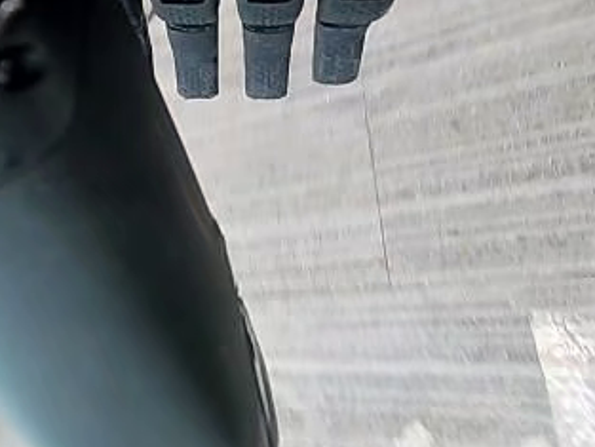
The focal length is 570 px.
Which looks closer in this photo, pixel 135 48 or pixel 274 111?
pixel 135 48

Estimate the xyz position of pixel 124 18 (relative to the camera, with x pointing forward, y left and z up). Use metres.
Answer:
(0.056, 0.018, 0.021)

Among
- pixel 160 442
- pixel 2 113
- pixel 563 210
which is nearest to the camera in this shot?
pixel 2 113

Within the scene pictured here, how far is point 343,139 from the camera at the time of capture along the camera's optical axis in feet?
2.43

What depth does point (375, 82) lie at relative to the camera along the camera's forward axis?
722 mm

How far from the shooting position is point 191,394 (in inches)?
2.63

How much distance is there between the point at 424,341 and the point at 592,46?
0.36 meters

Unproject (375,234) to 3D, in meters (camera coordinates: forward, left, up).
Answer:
(0.717, -0.091, -0.012)

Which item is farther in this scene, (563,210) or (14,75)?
(563,210)

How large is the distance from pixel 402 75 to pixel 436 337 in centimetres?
30.5

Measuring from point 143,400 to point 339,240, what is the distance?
2.229 ft

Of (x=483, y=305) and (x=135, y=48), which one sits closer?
(x=135, y=48)

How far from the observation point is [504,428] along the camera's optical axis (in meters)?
0.65

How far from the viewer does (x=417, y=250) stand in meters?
0.69

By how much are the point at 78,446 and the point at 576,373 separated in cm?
63.4

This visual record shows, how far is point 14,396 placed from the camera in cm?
5.9

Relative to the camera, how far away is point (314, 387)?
74.9 centimetres

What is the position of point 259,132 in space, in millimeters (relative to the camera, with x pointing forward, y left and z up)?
(804, 55, 129)

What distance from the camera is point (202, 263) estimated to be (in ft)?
0.21

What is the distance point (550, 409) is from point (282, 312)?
30.9 centimetres

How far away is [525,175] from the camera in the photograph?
25.20 inches

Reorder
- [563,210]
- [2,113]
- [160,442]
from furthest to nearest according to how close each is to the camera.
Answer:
[563,210] > [160,442] > [2,113]

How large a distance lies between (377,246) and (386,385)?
155mm
